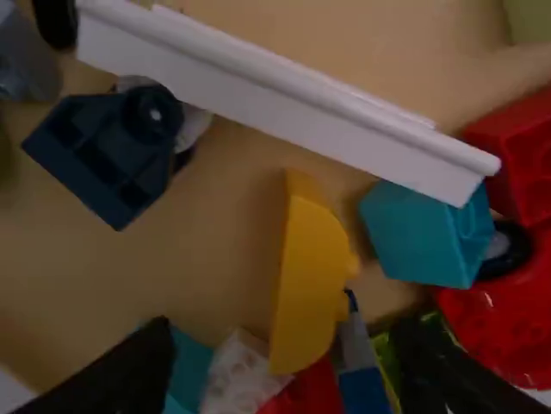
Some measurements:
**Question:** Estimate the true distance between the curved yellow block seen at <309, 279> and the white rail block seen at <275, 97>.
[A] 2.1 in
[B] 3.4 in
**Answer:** A

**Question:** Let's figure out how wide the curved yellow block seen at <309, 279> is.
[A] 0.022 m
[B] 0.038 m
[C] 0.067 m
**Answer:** A

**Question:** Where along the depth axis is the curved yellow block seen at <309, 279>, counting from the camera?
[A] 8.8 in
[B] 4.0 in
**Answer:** B

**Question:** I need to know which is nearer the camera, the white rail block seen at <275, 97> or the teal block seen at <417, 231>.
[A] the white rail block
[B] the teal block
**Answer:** A

